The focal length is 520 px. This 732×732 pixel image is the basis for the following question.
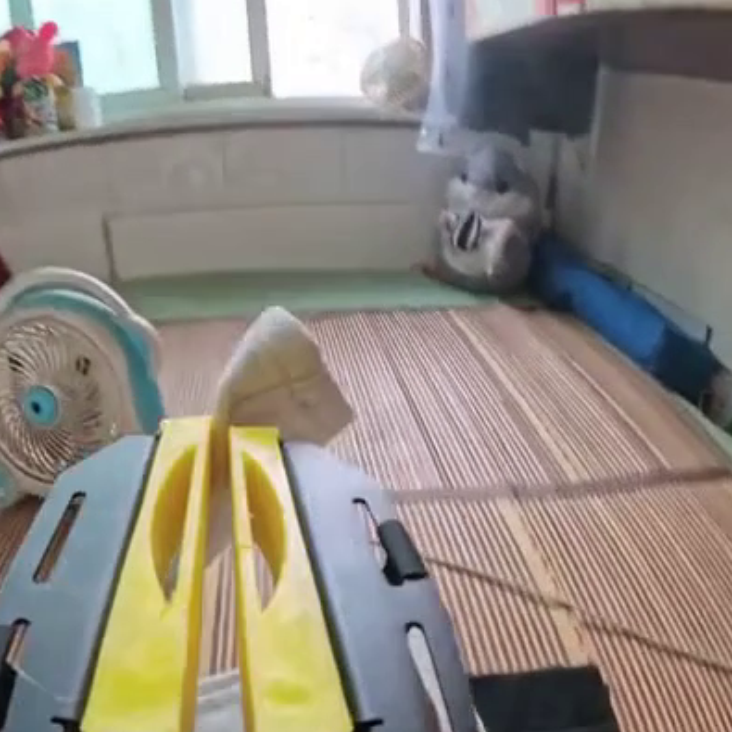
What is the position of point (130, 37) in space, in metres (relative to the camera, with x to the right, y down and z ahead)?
(-0.667, -1.064, 1.364)

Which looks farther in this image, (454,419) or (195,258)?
(195,258)

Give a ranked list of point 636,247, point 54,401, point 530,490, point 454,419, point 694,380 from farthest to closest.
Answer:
point 636,247 > point 694,380 > point 454,419 > point 530,490 > point 54,401

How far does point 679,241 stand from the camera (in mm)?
1167

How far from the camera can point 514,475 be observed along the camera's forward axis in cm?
74.5

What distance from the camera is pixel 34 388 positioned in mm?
536

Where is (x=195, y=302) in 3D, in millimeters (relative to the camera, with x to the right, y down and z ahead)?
(-434, -171, 1296)

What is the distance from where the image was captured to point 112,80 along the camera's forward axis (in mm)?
1401

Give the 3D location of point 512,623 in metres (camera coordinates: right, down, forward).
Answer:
(0.169, 0.267, 0.514)

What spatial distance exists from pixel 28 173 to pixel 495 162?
1307mm

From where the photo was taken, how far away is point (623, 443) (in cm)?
83.5

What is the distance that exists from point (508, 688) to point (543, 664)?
105mm

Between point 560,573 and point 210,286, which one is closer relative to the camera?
point 560,573

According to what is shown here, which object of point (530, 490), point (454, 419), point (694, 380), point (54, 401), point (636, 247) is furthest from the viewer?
point (636, 247)

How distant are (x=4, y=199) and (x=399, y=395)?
1.280 meters

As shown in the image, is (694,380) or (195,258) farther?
(195,258)

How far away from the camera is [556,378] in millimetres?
1014

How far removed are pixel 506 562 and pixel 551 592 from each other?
65 millimetres

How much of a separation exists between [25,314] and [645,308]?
1.182m

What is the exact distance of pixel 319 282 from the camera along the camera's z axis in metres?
1.444

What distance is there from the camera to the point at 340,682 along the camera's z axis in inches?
2.46

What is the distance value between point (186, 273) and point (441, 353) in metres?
0.830

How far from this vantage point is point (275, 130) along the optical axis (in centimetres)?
137.4
